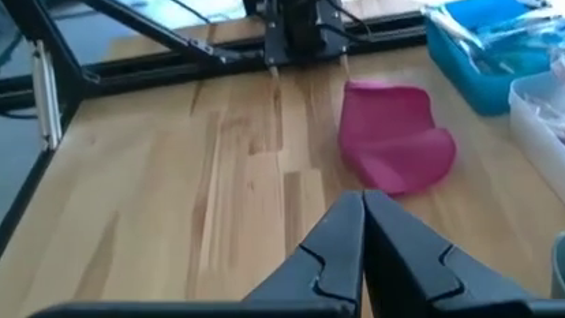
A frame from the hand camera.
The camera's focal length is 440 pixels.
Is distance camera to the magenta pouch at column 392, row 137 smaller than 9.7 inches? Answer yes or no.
No.
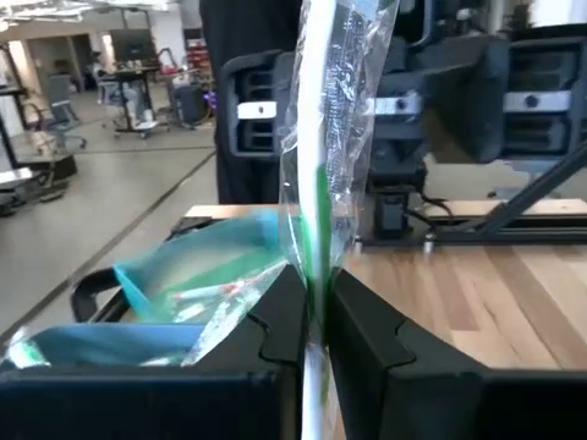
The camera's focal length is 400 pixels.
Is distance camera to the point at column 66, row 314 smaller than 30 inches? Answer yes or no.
No.
